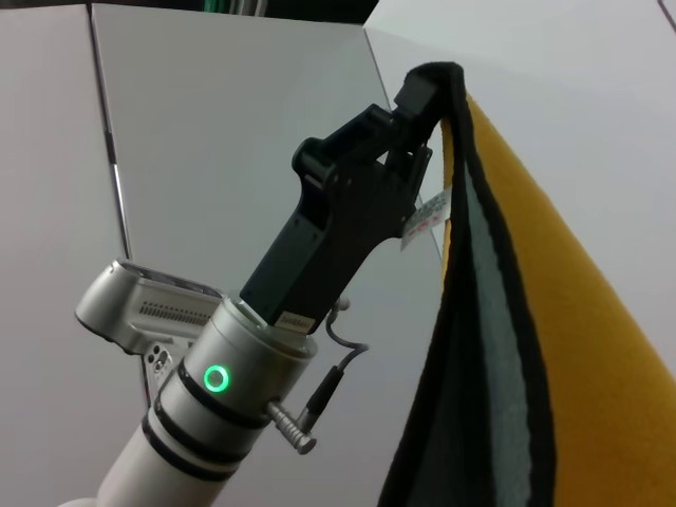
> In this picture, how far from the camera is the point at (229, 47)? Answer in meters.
0.885 meters
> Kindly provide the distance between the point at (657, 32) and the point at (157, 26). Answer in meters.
0.604 meters
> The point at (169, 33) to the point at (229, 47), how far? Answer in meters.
0.080 meters
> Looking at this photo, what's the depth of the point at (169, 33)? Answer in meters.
0.859 meters
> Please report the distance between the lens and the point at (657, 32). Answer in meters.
0.594 meters
